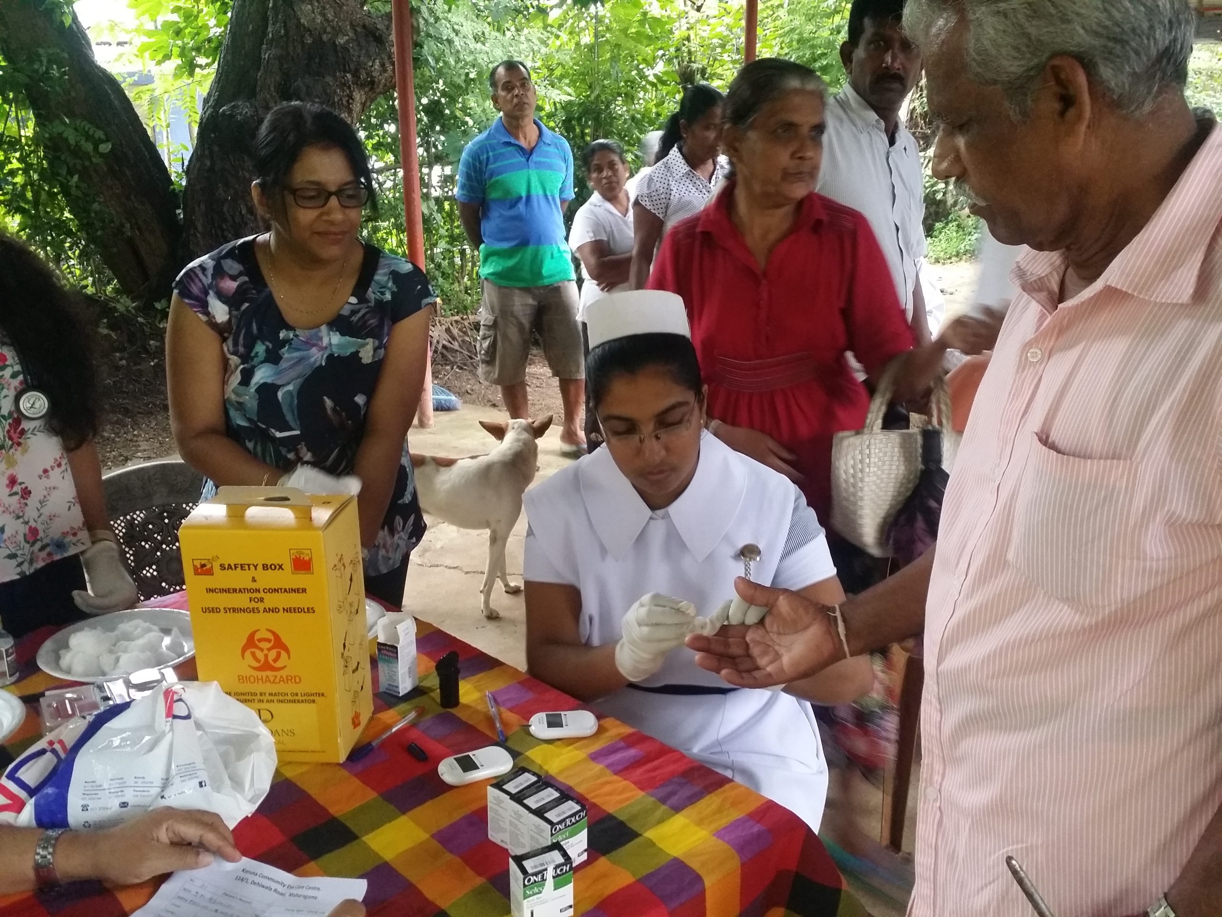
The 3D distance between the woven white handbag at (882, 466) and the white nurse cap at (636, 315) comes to 57 cm.
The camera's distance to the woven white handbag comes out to 240 cm.
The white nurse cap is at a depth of 213 cm.
